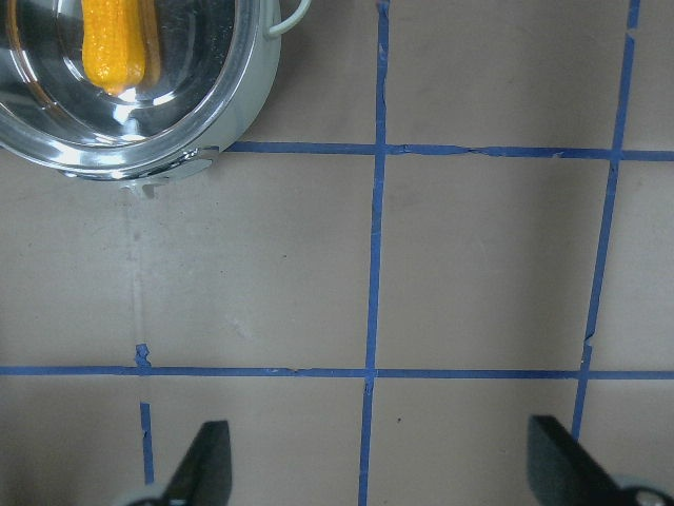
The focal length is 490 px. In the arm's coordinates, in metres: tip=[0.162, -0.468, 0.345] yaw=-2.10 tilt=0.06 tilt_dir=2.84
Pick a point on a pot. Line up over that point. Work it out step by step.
Pot: pixel (43, 37)
Going straight down, the gripper lands at: (347, 257)
Offset right in the picture ≈ -0.251 m
Offset up in the picture ≈ 0.202 m
Picture right, in the arm's axes = (cos(yaw), sin(yaw)) = (cos(-2.10), sin(-2.10)) = (-0.505, -0.863)
Picture up, in the arm's axes = (-sin(yaw), cos(yaw)) = (0.863, -0.505)
Move = offset right × picture right + offset up × picture up = -0.251 × (-0.505, -0.863) + 0.202 × (0.863, -0.505) = (0.301, 0.115) m
New position = tip + move = (0.162, -0.468) + (0.301, 0.115) = (0.463, -0.353) m
Length of the move = √(0.301² + 0.115²) = 0.322 m
Lined up before the move (within 0.02 m)? 0.322 ≥ 0.02, so no
